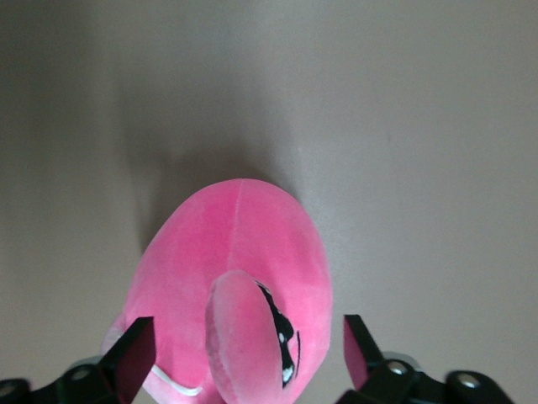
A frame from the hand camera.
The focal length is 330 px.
**Looking at the image, is the toy located at x=227, y=262 situated on the gripper's left or right? Tell me briefly.**
Should be left.

**Along the approach direction, how far is the toy located at x=227, y=262 past the fingertips? A rough figure will do. Tell me briefly.**
0.02 meters ahead.

